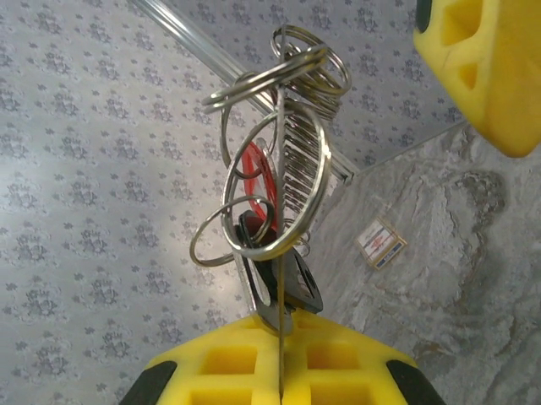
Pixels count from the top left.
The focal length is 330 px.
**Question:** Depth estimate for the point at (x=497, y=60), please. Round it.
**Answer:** 7 cm.

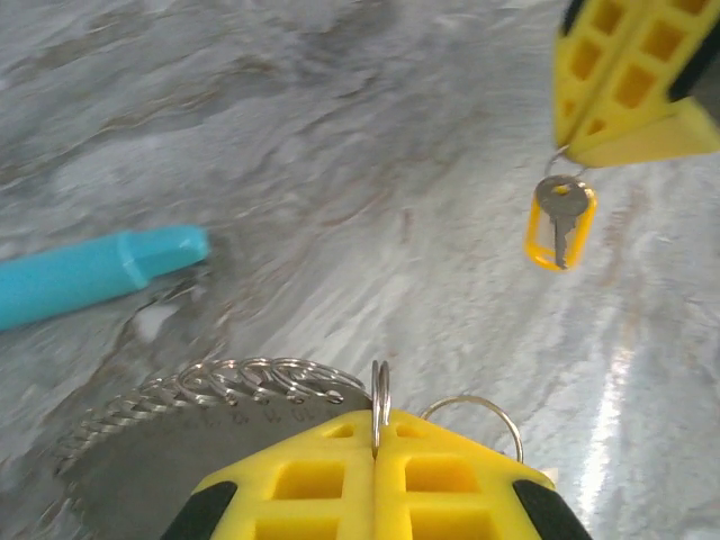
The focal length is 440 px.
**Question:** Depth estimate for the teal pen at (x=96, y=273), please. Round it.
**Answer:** 22 cm.

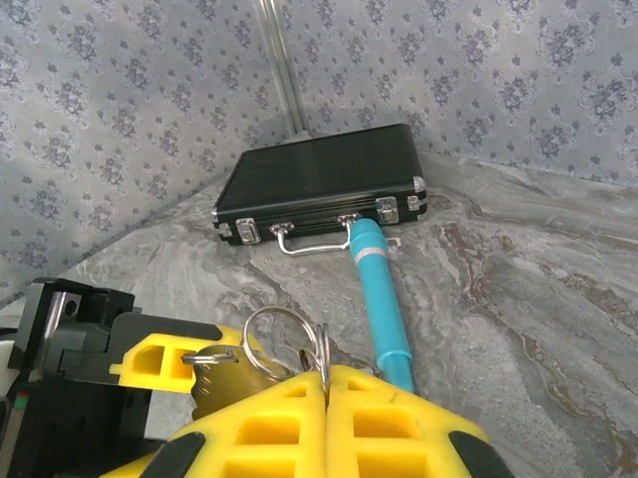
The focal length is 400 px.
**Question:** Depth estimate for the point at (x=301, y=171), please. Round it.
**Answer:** 59 cm.

